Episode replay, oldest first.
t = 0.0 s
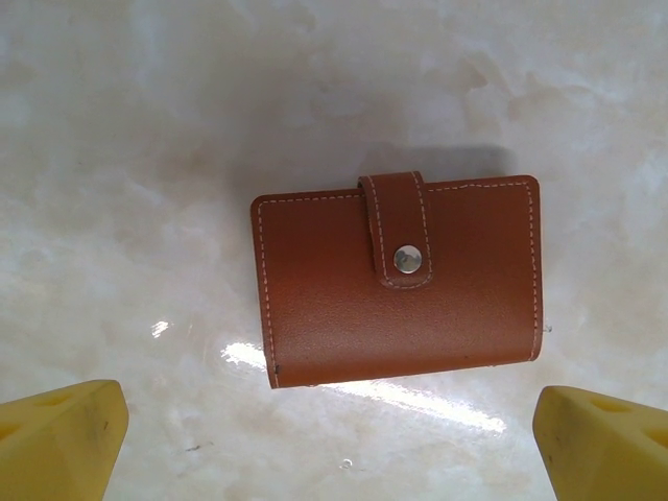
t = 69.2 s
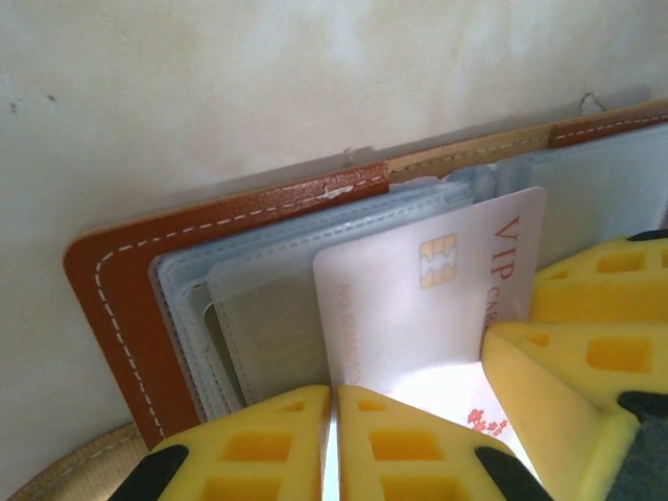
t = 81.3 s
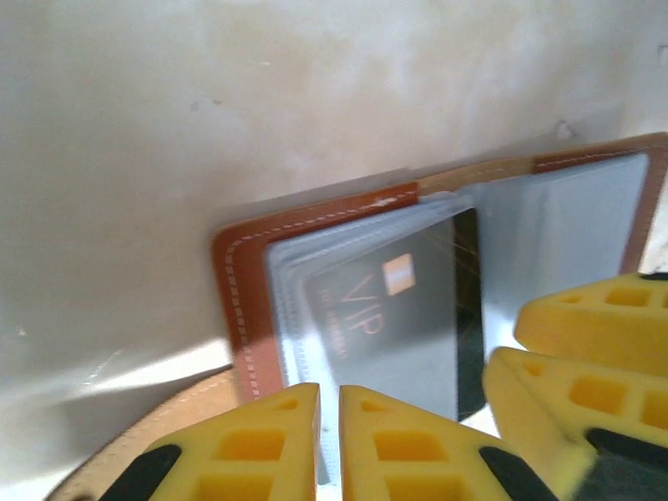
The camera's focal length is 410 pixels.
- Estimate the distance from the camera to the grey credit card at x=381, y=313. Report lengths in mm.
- 117 mm
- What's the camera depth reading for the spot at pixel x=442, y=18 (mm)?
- 101 mm
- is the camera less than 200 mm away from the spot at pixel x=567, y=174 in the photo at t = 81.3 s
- yes
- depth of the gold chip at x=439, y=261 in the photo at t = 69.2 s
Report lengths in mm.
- 87 mm
